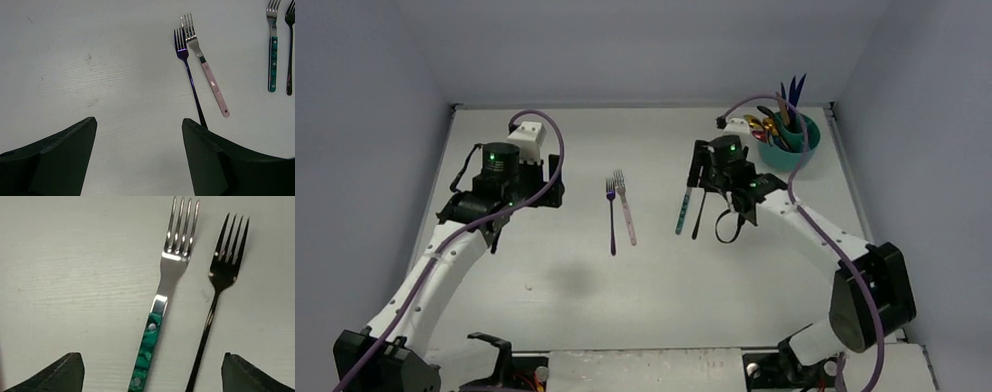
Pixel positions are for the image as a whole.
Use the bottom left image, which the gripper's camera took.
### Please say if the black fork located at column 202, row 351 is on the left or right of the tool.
Looks like right.

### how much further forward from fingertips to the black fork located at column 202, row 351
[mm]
86 mm in the pointing direction.

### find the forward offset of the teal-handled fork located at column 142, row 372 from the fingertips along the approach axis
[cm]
Looks like 7.3 cm.

